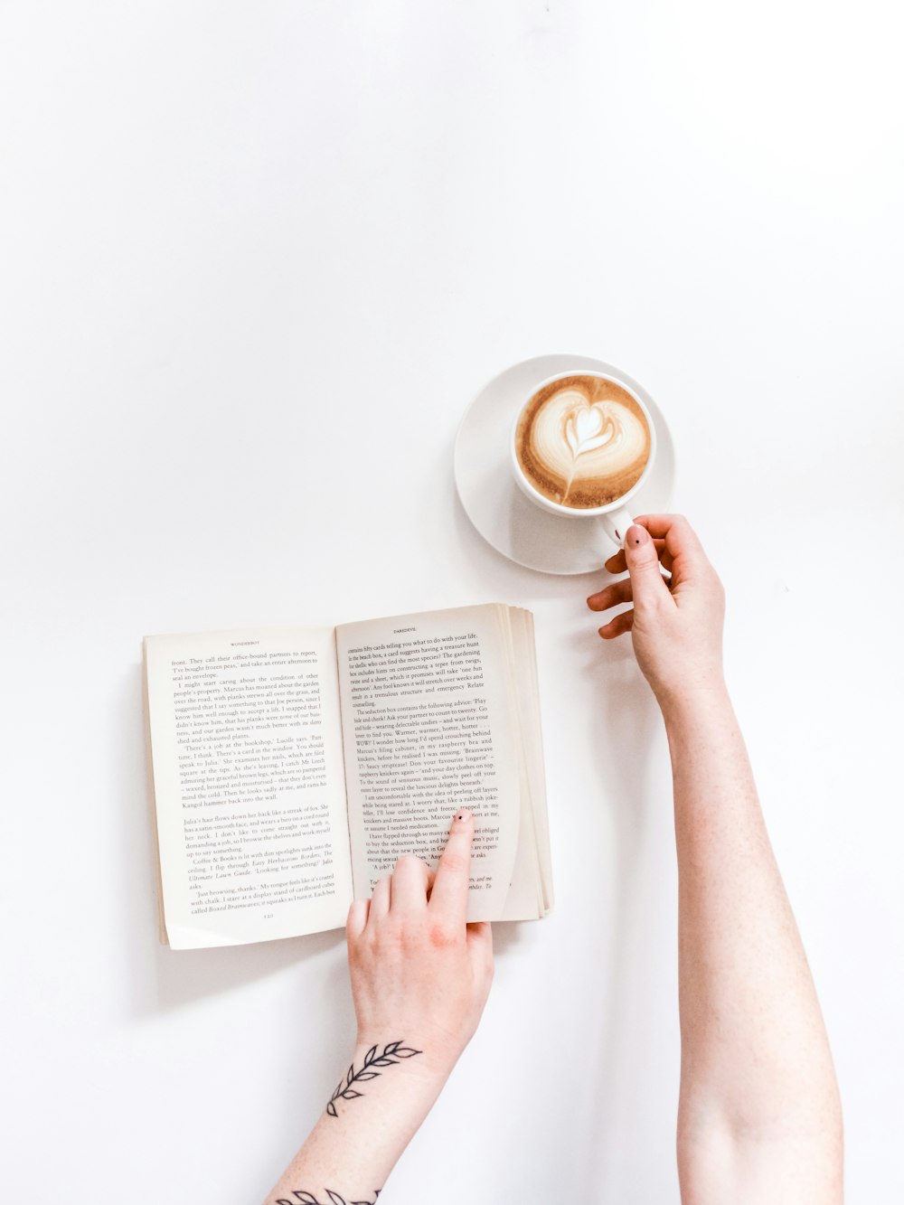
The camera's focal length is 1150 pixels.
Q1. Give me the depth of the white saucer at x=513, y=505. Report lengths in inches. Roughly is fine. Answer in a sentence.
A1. In camera coordinates, the white saucer at x=513, y=505 has a depth of 29 inches.

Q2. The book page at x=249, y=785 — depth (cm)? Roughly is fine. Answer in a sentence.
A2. The distance from the camera to the book page at x=249, y=785 is 72 centimetres.

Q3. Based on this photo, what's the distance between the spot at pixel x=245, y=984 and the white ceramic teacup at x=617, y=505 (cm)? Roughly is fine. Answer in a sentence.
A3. The distance from the spot at pixel x=245, y=984 to the white ceramic teacup at x=617, y=505 is 38 centimetres.

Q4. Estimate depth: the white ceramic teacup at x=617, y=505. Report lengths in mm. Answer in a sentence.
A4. In camera coordinates, the white ceramic teacup at x=617, y=505 has a depth of 689 millimetres.

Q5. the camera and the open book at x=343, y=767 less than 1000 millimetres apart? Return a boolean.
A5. true

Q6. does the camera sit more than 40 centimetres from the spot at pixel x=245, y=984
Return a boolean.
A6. true

